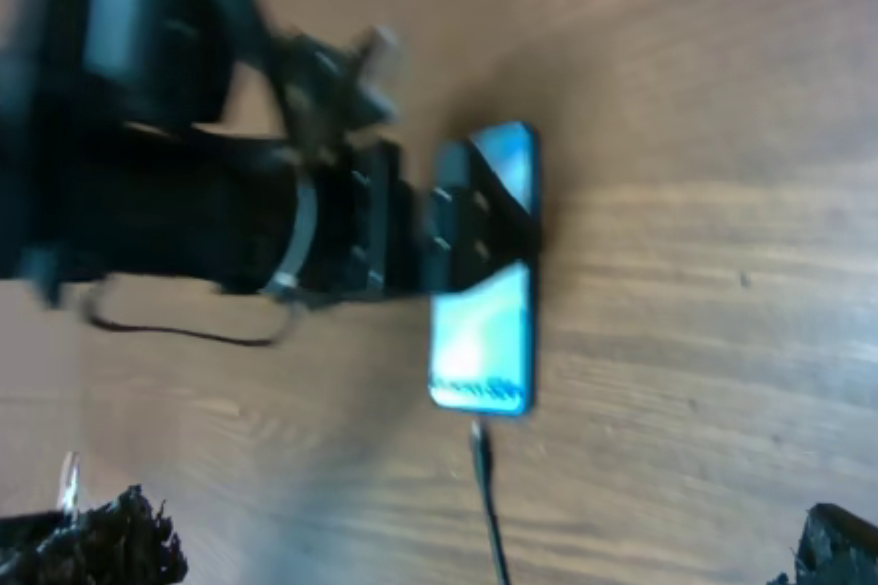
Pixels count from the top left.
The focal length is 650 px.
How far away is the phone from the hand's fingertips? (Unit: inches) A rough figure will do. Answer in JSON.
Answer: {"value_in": 11}
